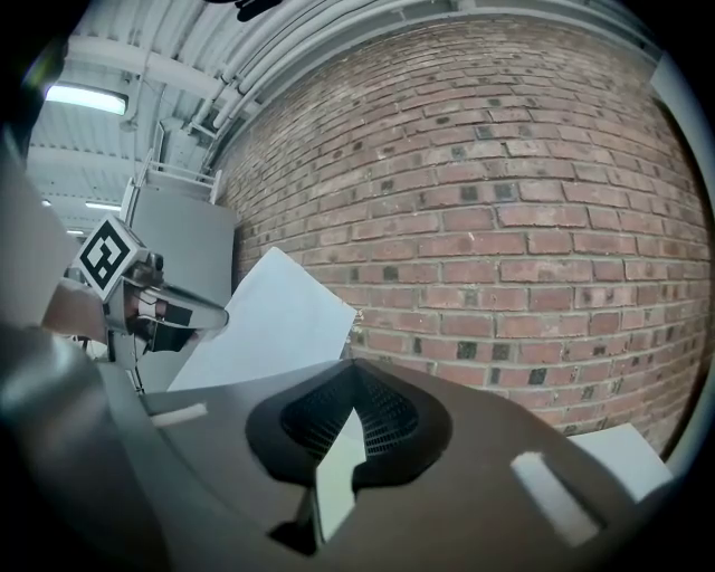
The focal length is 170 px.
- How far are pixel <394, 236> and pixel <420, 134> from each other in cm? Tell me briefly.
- Close to 30.8 centimeters.
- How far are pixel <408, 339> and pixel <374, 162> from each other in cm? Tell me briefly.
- Close to 49.6 centimeters.
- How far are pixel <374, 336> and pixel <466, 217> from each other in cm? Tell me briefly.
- Close to 36.6 centimeters.
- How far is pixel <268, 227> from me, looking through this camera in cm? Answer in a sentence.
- I'd say 68.9 centimeters.
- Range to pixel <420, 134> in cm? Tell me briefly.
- About 36.4 centimeters.
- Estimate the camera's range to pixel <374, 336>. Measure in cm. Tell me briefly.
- 43.2 centimeters, roughly.
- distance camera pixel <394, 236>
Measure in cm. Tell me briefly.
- 40.7 centimeters.
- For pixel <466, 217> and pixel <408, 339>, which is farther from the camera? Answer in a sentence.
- Pixel <408, 339> is the farther one.
